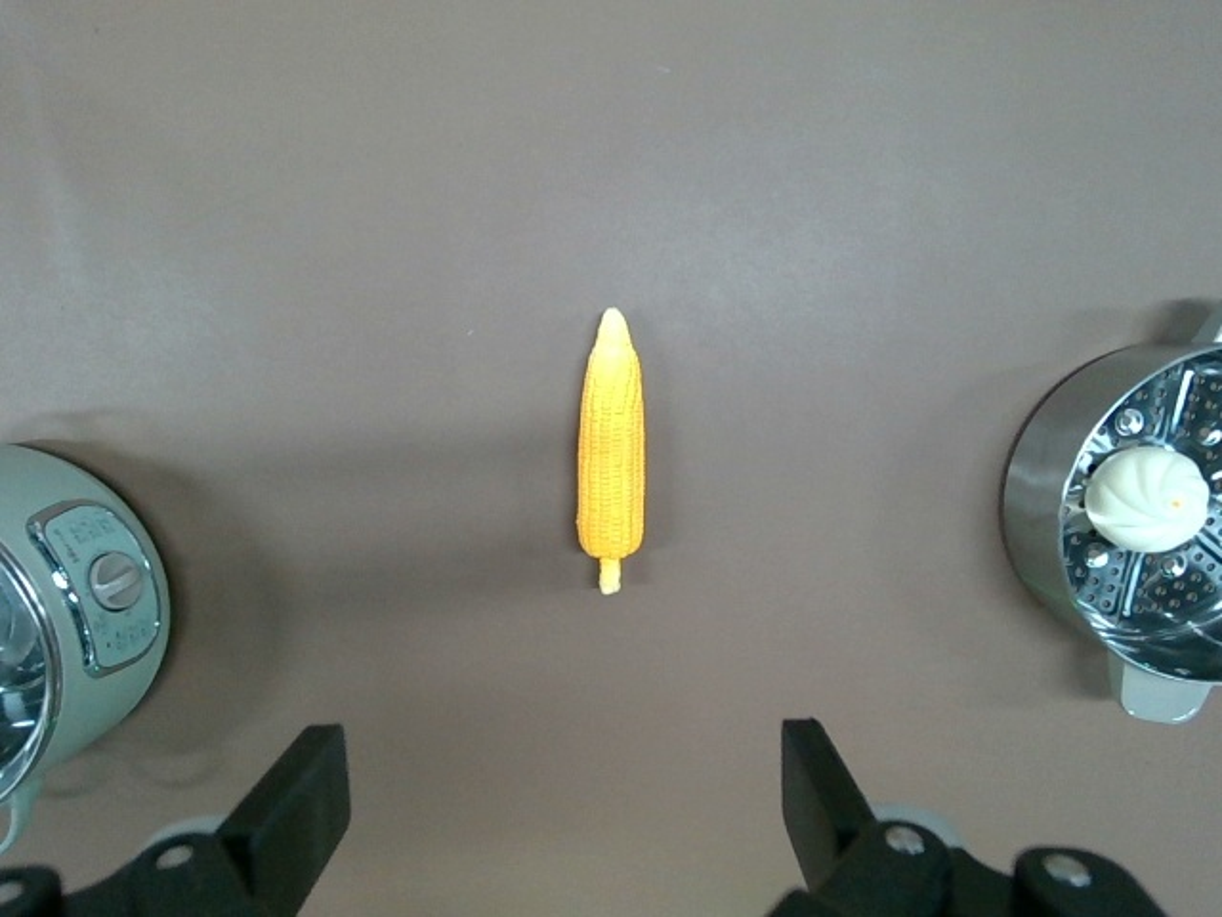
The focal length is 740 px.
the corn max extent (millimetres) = 205
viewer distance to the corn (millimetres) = 512
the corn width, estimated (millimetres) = 46
